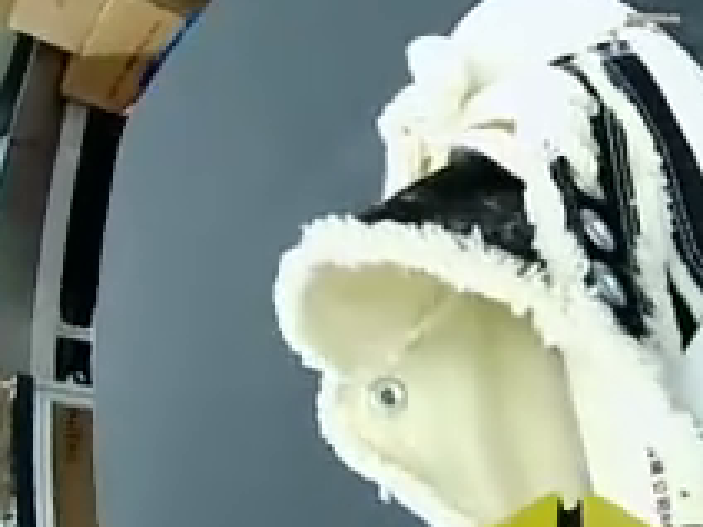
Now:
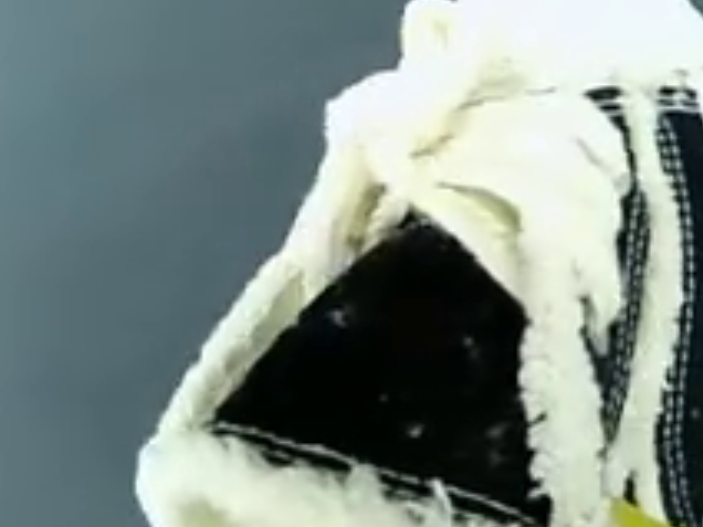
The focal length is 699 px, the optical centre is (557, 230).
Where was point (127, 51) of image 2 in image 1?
[331, 97]
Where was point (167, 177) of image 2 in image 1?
[381, 181]
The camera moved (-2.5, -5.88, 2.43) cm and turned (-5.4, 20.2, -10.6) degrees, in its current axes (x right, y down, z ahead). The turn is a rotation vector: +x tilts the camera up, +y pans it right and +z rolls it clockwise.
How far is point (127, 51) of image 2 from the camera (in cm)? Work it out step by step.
In image 1: (331, 97)
Lens distortion: too large to triangulate
Estimated depth ≈ 29.4 cm
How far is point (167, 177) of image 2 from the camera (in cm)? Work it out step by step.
In image 1: (381, 181)
Lens distortion: too large to triangulate
Estimated depth ≈ 26.5 cm
